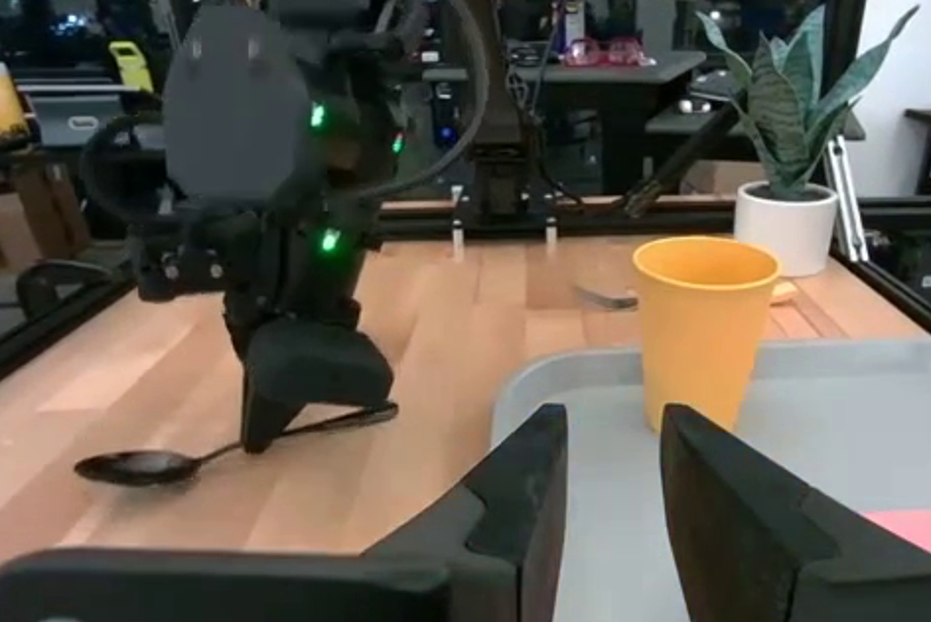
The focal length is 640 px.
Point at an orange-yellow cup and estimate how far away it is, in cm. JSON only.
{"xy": [709, 263], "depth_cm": 39.3}
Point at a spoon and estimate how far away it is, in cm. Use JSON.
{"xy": [146, 468], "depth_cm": 36.0}
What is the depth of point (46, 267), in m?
0.58
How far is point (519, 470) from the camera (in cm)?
7.8
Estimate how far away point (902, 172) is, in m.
3.21
